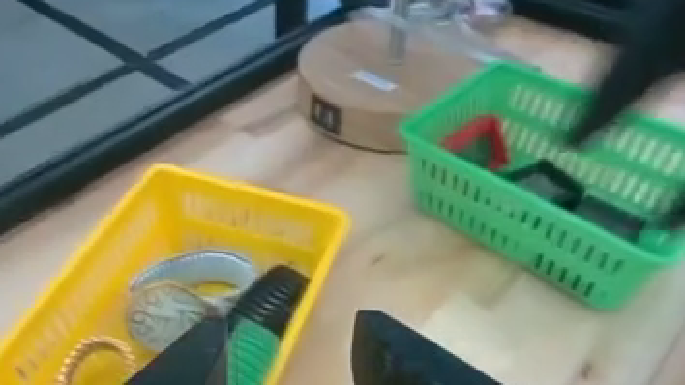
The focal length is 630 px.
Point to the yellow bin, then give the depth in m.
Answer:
[178,293], 0.294 m

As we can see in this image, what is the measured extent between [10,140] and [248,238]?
178.2 cm

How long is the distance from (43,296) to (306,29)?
35.3 cm

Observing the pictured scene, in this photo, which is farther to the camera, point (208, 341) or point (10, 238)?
point (10, 238)

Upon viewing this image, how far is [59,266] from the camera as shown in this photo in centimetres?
34.8

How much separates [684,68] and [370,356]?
15.7 cm

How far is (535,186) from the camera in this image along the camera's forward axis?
40.0 cm

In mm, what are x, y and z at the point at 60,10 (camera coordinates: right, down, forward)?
(-1163, -756, 2480)

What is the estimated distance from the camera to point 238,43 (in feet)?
7.582

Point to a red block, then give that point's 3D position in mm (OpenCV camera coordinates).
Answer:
(476,134), at (81, -36, 413)

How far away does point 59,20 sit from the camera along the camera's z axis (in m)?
2.405

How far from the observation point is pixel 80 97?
2.007 metres

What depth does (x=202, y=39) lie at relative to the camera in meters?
2.331

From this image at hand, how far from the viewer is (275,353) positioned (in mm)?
248

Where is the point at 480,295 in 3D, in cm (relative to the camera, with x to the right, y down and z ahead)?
(7.3, 5.6, 35.4)

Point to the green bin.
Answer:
(567, 182)

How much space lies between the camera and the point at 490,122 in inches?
16.49

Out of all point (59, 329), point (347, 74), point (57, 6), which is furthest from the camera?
point (57, 6)

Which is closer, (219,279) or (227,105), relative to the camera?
(219,279)

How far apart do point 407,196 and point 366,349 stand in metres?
0.318
